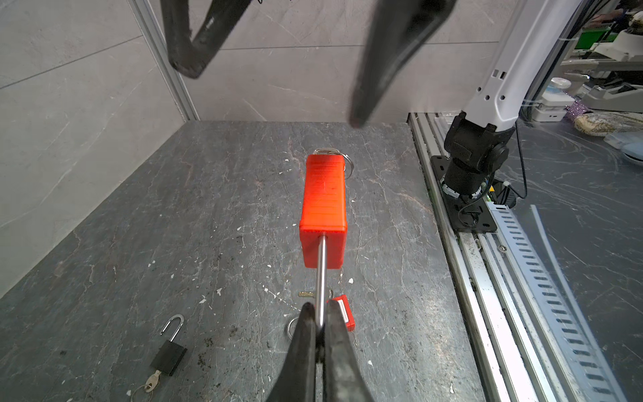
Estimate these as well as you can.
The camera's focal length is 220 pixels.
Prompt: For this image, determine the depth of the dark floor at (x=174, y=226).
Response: Approx. 43.9 cm

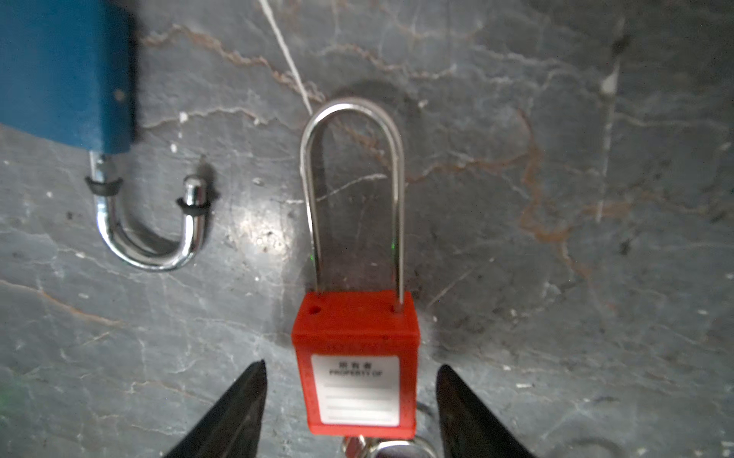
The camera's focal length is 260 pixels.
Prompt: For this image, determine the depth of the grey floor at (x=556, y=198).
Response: Approx. 7.6 cm

